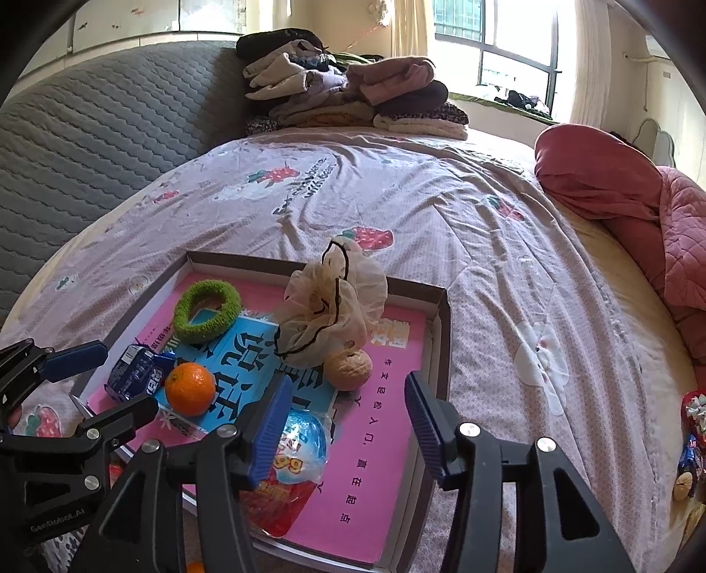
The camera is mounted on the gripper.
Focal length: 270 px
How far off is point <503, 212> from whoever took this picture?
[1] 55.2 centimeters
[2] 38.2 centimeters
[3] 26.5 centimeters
[2] 38.2 centimeters
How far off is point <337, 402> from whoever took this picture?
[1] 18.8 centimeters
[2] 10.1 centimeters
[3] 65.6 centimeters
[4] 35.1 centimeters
[1] 18.8 centimeters
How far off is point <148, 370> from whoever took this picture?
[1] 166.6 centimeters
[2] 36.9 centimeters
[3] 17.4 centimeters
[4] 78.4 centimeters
[3] 17.4 centimeters
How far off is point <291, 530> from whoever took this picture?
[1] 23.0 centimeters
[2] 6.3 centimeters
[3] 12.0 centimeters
[3] 12.0 centimeters
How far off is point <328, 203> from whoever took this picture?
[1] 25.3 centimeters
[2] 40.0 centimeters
[2] 40.0 centimeters
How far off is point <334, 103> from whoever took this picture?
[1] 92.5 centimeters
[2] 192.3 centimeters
[1] 92.5 centimeters
